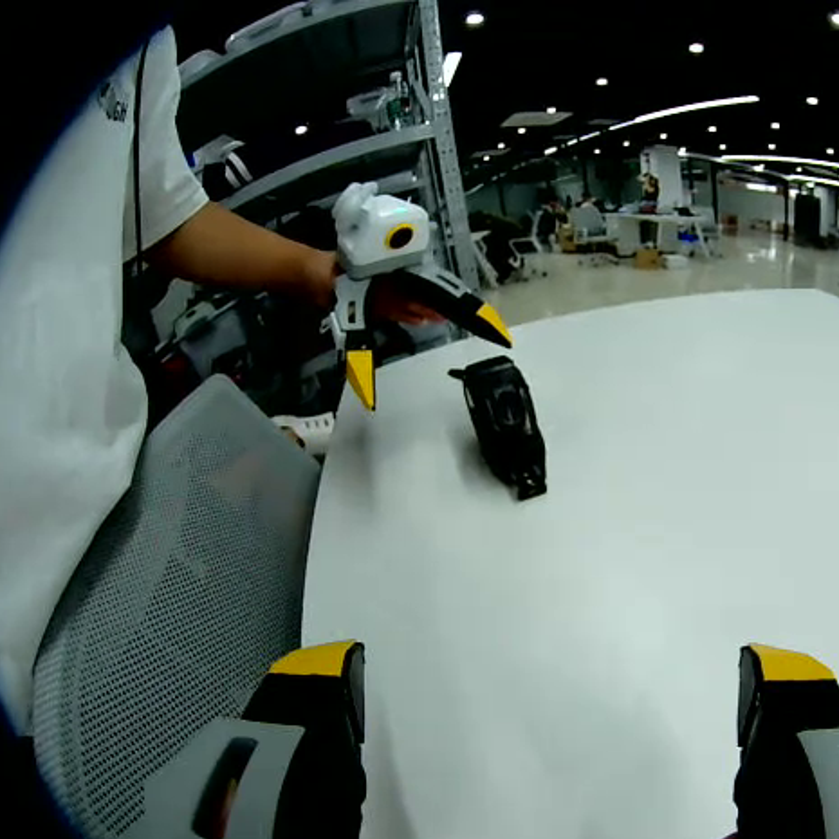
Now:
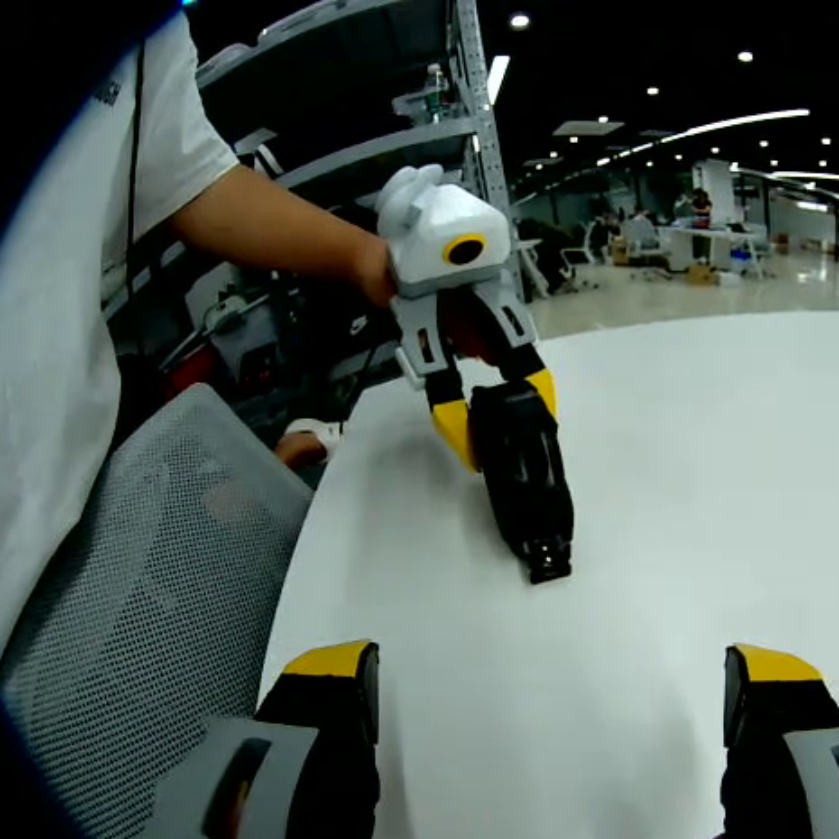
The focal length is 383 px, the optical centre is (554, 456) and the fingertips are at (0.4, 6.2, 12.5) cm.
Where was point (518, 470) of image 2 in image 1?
[506, 417]
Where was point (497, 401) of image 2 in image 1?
[482, 372]
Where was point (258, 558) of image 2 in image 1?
[285, 529]
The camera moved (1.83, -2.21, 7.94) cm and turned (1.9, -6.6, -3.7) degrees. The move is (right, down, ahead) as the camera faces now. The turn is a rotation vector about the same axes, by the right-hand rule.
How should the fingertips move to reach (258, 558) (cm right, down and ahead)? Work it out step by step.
Match in image 1: (285, 529)
Lens distortion: too large to triangulate
Depth ≈ 23.2 cm
Right of the camera ≈ -23.7 cm
Down from the camera ≈ 8.2 cm
From the fingertips = (right, down, depth) - fingertips = (-23.7, 8.2, 23.2) - (0.4, 6.2, 12.5) = (-24.1, 2.0, 10.7) cm
If I closed now, would that point be between the fingertips? no
